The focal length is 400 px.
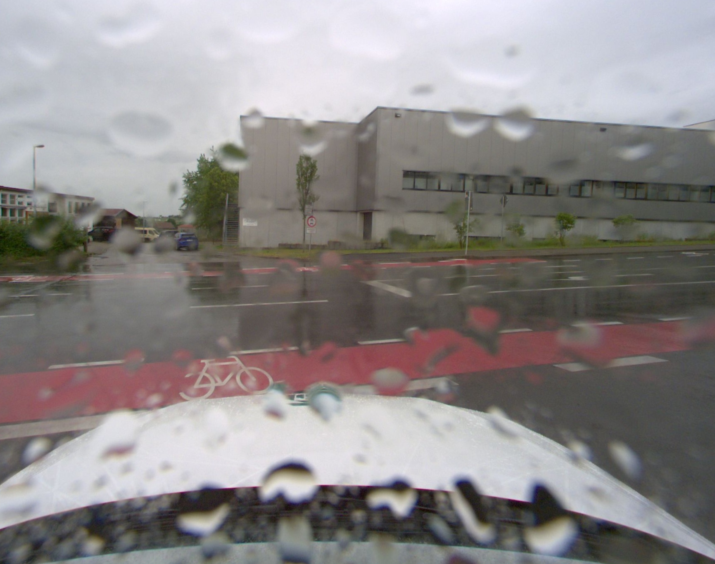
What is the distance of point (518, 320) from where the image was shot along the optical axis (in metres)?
7.76

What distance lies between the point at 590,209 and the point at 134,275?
34.1 m

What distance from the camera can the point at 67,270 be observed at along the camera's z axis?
857 inches

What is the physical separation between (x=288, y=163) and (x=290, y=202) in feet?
10.6

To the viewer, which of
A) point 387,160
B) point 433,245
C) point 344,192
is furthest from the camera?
point 344,192

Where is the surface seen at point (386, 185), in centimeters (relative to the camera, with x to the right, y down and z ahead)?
(187, -711, 2962)

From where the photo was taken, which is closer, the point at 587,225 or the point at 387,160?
the point at 387,160

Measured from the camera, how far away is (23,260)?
18103mm

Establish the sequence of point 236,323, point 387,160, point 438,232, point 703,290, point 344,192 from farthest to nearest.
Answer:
point 344,192, point 438,232, point 387,160, point 703,290, point 236,323

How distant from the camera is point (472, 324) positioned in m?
7.38

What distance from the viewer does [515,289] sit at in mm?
11651

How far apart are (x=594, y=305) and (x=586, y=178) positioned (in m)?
28.7

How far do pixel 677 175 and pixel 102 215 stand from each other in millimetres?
62388

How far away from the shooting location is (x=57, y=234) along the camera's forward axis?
20539 millimetres

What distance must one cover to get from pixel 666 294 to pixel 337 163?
26.1 meters

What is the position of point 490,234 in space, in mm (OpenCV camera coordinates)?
(9951, -3719, 32717)

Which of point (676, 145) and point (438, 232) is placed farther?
point (676, 145)

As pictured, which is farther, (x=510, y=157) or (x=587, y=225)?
(x=587, y=225)

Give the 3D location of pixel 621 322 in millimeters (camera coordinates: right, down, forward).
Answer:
(4522, 650, 7937)

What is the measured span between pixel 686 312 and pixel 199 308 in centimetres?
975

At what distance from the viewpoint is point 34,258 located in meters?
18.9

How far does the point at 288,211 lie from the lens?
32942 mm

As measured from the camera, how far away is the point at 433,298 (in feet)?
32.3
